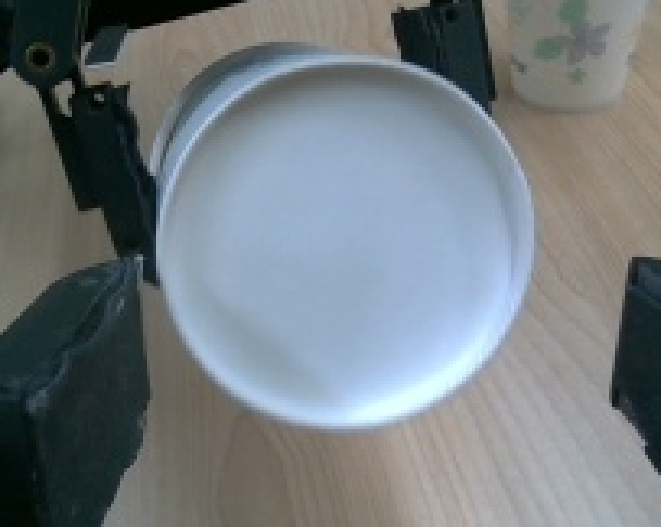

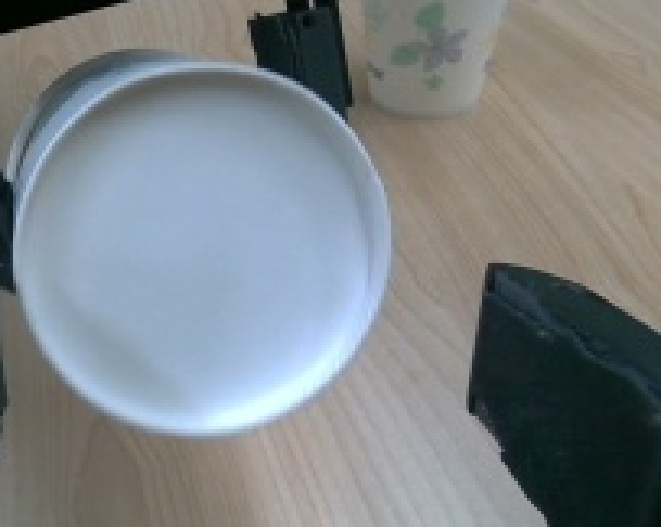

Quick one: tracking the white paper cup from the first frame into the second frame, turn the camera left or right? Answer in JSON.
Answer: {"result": "left"}
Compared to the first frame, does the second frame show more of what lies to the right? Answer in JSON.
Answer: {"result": "yes"}
